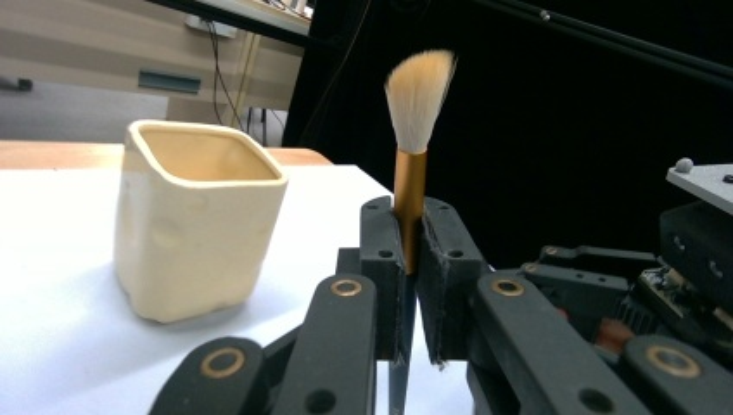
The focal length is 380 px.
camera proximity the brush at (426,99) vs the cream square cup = the brush
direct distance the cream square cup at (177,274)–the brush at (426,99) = 0.19 meters
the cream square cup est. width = 0.10 meters
